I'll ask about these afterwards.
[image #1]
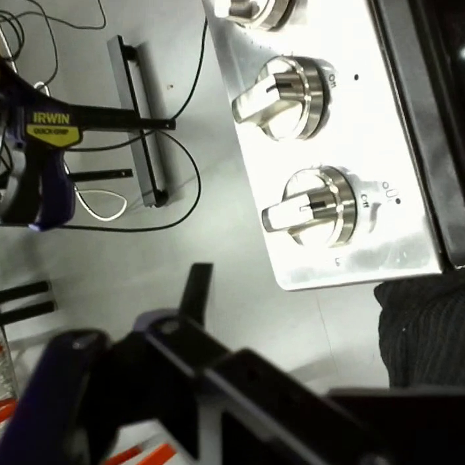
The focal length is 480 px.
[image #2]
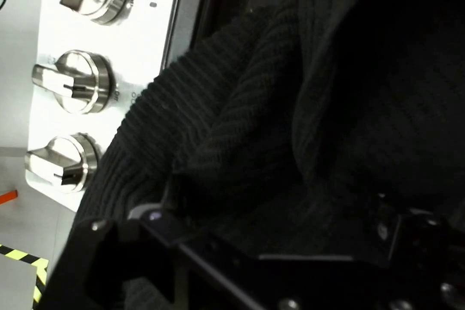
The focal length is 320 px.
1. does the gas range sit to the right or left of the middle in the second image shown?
left
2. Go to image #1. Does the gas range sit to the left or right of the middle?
right
